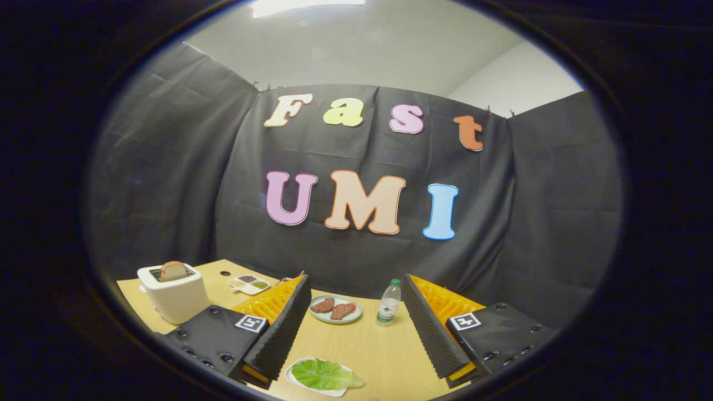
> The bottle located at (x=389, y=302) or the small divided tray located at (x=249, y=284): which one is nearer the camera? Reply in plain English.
In this photo, of the bottle located at (x=389, y=302) and the small divided tray located at (x=249, y=284), the one closer to the camera is the bottle.
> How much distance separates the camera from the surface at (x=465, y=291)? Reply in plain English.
From the lens, the surface at (x=465, y=291) is about 75.6cm away.
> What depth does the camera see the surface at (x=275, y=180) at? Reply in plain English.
The depth of the surface at (x=275, y=180) is 95.1cm.
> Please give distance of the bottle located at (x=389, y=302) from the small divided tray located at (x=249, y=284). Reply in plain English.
The direct distance between the bottle located at (x=389, y=302) and the small divided tray located at (x=249, y=284) works out to 59.6cm.
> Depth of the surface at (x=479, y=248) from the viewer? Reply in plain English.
The surface at (x=479, y=248) appears at a camera distance of 76.0cm.
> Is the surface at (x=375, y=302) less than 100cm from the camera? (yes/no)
yes
